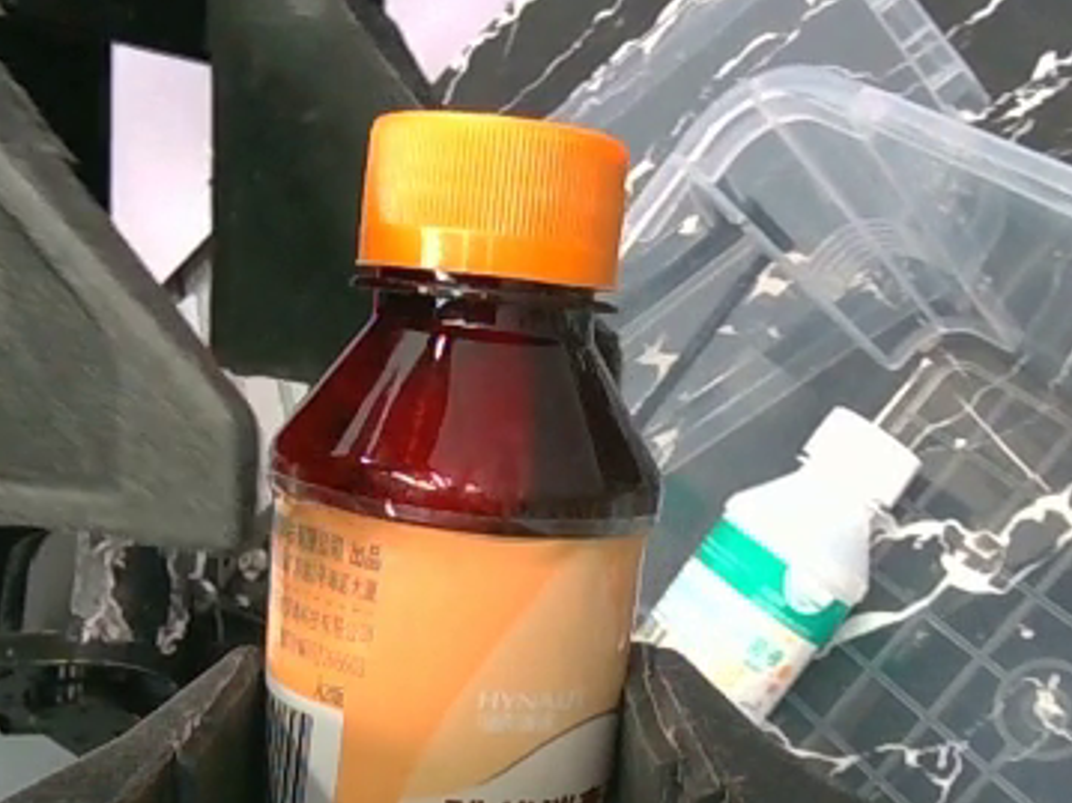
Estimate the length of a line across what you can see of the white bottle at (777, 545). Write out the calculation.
Real size ≈ 4.4 cm
Edge pixels: (726, 509), (858, 602)
Size in pixels = √((858 − 726)² + (602 − 509)²) = 161 px
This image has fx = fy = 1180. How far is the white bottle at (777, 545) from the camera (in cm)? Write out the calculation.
Distance = focal length × real size / size in pixels = 1180 × 4.4 / 161 = 32.2 cm
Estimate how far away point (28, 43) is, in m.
0.166
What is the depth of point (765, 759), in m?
0.100
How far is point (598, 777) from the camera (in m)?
0.127
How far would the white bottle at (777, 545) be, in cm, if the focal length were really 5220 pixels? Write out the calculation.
Distance = focal length × real size / size in pixels = 5220 × 4.4 / 161 = 142.7 cm
